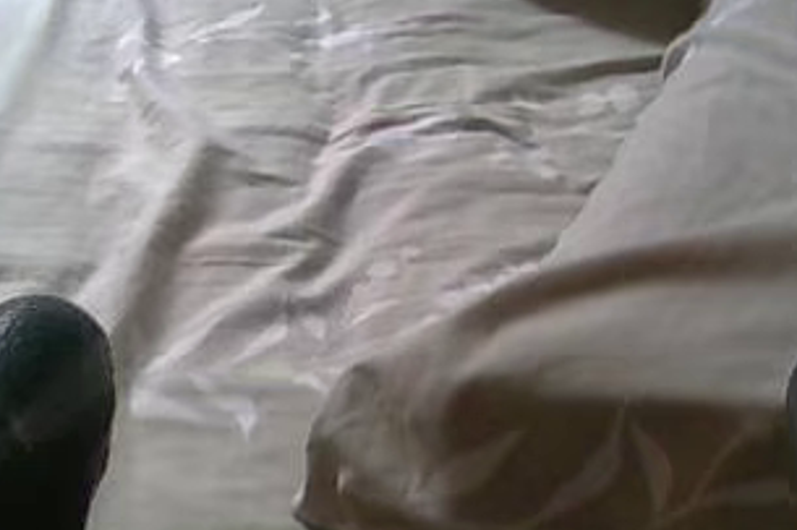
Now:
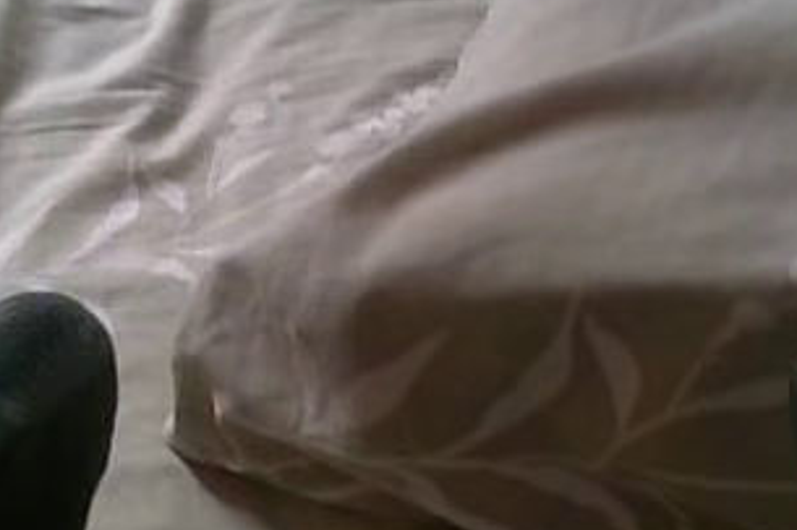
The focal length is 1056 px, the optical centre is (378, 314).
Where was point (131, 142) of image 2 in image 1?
[286, 280]
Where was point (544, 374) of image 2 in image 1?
[599, 467]
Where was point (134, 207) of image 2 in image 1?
[283, 330]
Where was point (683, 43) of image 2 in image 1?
[729, 234]
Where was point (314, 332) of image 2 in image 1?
[424, 420]
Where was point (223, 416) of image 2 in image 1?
[344, 486]
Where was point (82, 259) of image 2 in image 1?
[239, 365]
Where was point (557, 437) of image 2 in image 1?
[606, 519]
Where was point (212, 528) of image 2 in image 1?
out of view
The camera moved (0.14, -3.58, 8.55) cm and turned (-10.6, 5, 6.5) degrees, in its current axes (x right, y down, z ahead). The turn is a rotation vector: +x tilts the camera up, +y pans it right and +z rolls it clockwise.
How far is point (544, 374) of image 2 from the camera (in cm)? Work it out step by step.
In image 1: (599, 467)
Lens distortion: small
Corrected for the turn = (599, 467) rotated by (10.6, -5, -6.5) degrees = (507, 250)
Disparity in y = 250 - 374 = -124 px
Pixels from centre = 250 - 314 = -64 px
Depth = (focal length · move down - pixels from centre · move ahead) / disparity = (1056 · (-3.58) - (-64) · 8.55) / (-124) = (-3780.48 - (-547.2)) / (-124) = -3233.28 / (-124) = 26.1 cm
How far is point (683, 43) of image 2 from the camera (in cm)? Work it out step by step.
In image 1: (729, 234)
Lens distortion: small
Corrected for the turn = (729, 234) rotated by (10.6, -5, -6.5) degrees = (617, 2)
Disparity in x = 617 - 683 = -66 px
Pixels from centre = 617 - 378 = 239 px
Depth = (focal length · move right - pixels from centre · move ahead) / disparity = (1056 · 0.14 - 239 · 8.55) / (-66) = (147.84 - 2043.45) / (-66) = -1895.61 / (-66) = 28.7 cm
